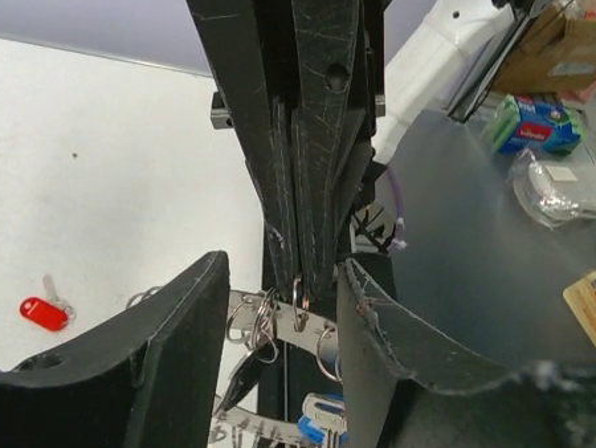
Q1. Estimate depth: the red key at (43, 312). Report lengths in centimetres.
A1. 50.3 centimetres

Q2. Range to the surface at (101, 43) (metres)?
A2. 0.779 metres

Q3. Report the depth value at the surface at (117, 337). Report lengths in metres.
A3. 0.087 metres

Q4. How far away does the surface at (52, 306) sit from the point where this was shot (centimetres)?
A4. 50.8 centimetres

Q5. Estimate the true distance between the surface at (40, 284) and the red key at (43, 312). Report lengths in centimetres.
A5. 3.5 centimetres

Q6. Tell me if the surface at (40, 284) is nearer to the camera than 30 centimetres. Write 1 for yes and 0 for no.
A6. 0

